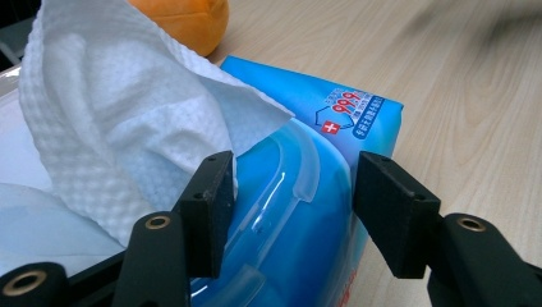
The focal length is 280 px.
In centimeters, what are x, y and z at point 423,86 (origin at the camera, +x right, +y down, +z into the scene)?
(13.3, -5.9, 24.0)

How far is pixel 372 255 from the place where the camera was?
5.92 inches

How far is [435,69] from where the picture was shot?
0.253 meters

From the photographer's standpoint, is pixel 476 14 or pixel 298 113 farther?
pixel 476 14

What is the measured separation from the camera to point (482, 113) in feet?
0.688

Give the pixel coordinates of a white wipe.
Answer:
(116, 122)

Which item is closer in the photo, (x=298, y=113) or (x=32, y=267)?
(x=32, y=267)

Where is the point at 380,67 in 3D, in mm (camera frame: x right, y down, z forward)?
(106, -84, 268)

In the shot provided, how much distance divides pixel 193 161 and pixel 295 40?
0.842ft

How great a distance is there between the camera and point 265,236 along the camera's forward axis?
0.087 meters

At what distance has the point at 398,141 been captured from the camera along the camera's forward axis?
0.663 feet

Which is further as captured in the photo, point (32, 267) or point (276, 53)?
point (276, 53)

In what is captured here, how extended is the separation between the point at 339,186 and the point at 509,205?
0.435 ft

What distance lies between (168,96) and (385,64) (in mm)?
224

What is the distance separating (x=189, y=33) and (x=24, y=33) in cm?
184.4

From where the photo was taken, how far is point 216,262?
6.9 cm

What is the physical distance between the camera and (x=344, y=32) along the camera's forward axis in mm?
323

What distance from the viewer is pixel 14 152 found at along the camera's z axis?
249 mm
